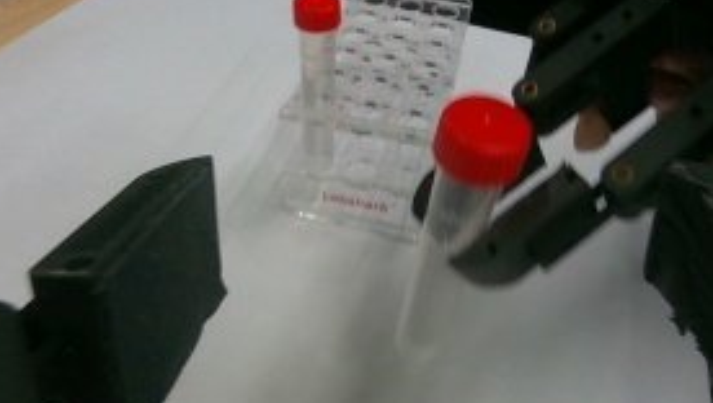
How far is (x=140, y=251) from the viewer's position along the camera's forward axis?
0.262ft

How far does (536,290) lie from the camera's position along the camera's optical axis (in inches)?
11.59

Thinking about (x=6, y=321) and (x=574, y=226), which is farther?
(x=574, y=226)

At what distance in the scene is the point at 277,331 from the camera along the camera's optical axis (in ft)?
0.89

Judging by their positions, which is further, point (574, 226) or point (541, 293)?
point (541, 293)

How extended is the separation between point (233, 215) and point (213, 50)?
0.18 m

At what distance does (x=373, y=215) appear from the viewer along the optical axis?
1.026 ft

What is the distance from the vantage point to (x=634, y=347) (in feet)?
0.90

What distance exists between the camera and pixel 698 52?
15.6 cm

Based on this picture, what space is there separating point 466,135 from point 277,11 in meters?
0.41

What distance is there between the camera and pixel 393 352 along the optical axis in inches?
10.50

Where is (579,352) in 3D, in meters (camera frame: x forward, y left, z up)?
(0.270, -0.108, -0.073)

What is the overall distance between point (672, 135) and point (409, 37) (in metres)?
0.23

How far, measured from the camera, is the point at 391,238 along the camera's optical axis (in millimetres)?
314

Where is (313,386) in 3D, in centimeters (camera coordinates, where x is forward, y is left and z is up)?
(25.4, 1.9, -8.2)

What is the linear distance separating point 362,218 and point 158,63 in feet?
0.72

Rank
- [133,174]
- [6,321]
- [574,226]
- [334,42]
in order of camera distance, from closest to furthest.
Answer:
[6,321] → [574,226] → [334,42] → [133,174]

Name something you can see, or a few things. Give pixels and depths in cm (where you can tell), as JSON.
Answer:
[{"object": "clear rack", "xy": [391, 81]}, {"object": "tube", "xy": [450, 236], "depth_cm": 14.4}]
